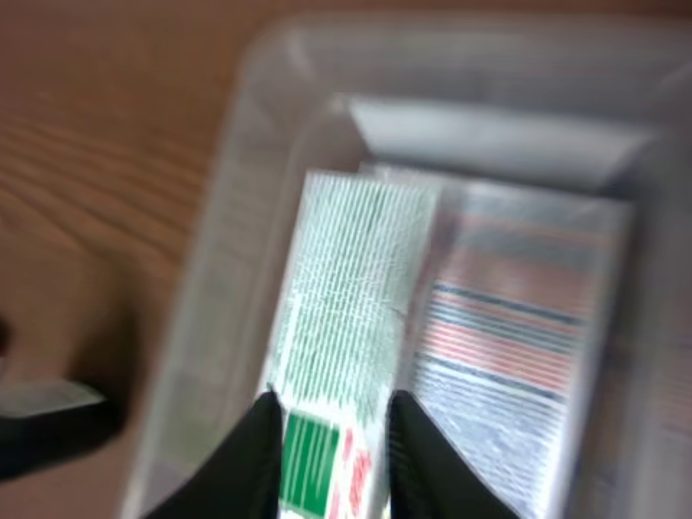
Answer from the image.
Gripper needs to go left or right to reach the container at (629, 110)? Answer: Going by the photo, right.
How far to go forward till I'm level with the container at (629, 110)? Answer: About 133mm, forward only.
